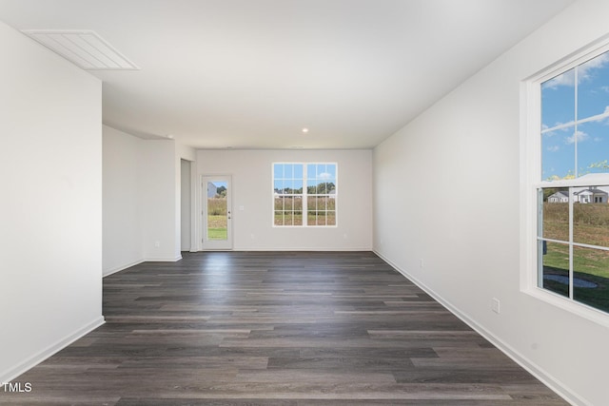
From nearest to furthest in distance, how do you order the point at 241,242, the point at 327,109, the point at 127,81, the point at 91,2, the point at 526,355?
the point at 91,2, the point at 526,355, the point at 127,81, the point at 327,109, the point at 241,242

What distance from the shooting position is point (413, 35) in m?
2.33

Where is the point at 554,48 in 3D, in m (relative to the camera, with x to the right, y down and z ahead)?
(1.74, -1.08, 2.10)

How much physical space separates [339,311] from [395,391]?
1.49 m

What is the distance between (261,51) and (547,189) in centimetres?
254

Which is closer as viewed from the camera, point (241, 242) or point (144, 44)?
point (144, 44)

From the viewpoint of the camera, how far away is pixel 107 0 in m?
1.93

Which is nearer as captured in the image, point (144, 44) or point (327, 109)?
point (144, 44)

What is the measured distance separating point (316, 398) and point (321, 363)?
16.8 inches

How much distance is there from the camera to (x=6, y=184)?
2.19 meters

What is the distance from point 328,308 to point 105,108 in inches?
161

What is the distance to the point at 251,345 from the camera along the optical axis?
272cm

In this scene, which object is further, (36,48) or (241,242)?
(241,242)

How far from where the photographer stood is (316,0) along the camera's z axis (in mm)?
1929

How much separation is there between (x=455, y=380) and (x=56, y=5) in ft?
12.4

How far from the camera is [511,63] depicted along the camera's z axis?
252 centimetres

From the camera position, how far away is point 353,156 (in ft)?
25.5

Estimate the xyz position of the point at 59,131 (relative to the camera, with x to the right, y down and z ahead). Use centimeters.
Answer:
(-216, -63, 264)

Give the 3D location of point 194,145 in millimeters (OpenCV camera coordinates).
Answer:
(-2597, -1349, 7094)

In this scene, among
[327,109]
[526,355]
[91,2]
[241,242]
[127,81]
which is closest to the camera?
[91,2]

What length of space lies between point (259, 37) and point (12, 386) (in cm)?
313

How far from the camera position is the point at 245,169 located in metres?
7.72

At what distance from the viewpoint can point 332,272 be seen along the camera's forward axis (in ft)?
17.9
